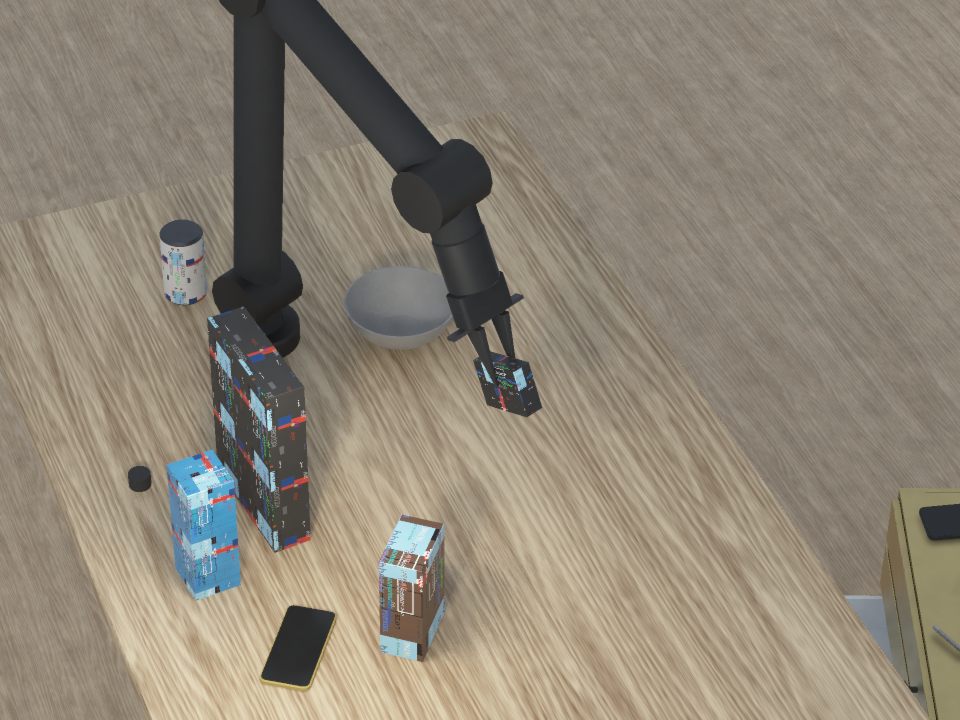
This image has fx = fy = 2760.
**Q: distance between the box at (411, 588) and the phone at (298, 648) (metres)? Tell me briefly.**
Just about 0.20 metres.

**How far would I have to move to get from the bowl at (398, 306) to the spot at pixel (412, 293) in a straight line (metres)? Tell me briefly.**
About 0.03 metres apart.

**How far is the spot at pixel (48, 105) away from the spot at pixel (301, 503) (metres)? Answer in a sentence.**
That's roughly 2.69 metres.

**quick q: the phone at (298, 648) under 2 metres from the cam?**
No.

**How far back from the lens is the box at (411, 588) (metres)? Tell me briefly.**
Depth: 3.59 metres.

